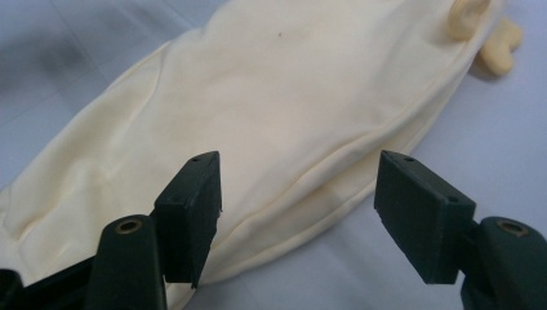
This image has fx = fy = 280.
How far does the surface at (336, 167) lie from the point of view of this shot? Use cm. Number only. 12.9
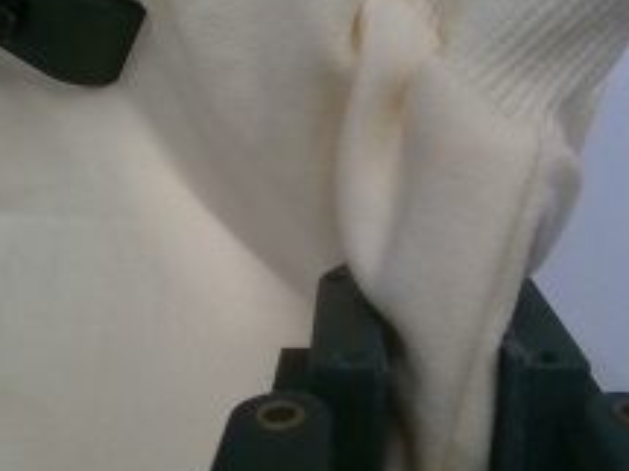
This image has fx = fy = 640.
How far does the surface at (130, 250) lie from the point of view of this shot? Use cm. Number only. 18.6
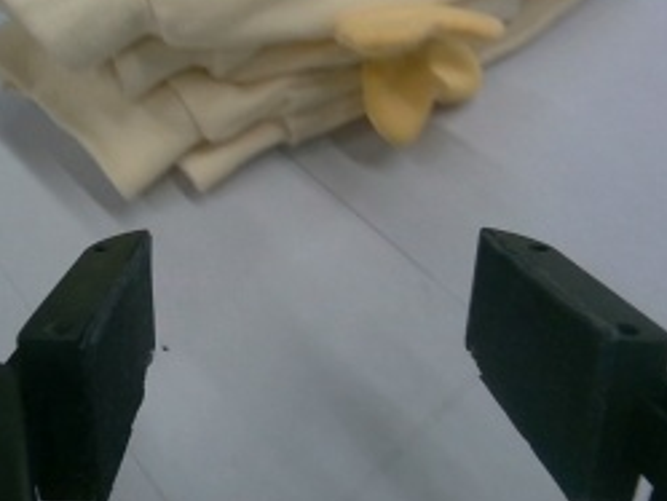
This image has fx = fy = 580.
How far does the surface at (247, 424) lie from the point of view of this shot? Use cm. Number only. 15.1
